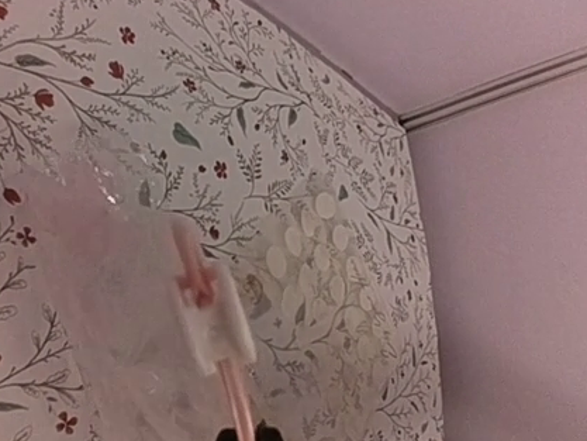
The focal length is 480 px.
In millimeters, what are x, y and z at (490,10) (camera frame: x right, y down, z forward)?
(293, -300, 616)

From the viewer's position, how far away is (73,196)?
29.0 centimetres

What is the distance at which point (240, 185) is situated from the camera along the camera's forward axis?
434mm

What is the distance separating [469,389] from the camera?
76.2 cm

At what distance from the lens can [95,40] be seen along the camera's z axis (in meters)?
0.33

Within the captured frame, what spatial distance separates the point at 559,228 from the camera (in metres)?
0.73

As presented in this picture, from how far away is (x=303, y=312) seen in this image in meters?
0.47

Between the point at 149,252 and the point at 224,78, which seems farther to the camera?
the point at 224,78

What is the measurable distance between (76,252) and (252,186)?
0.658ft

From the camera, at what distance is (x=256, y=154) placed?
46.7 cm

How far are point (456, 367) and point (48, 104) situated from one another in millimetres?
751

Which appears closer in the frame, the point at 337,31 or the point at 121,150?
the point at 121,150

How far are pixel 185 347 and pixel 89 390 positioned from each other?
0.280 ft

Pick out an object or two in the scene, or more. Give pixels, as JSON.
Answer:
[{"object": "zipper", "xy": [240, 414]}]

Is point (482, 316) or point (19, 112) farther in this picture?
point (482, 316)

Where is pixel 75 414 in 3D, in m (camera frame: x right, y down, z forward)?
(-0.129, 0.119, 0.253)

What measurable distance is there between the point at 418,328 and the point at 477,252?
0.653 ft

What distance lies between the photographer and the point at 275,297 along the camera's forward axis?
1.438 feet
